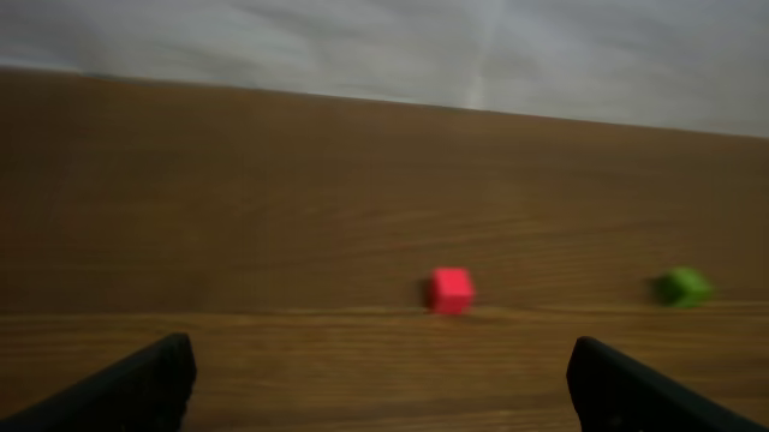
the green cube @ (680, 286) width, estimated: 4.2 cm
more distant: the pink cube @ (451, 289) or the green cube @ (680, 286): the green cube
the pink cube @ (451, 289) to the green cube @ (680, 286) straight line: 22.6 cm
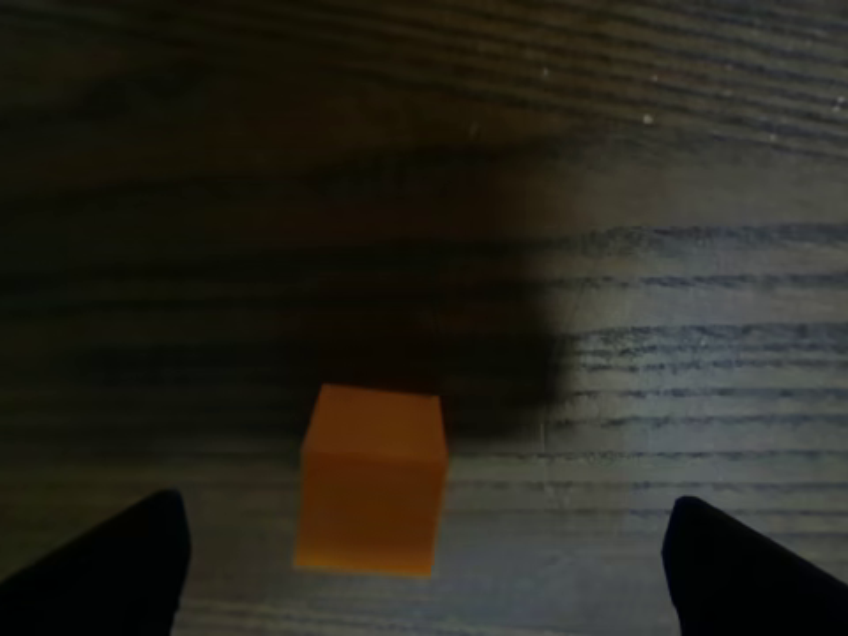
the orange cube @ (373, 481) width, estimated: 2.4 cm
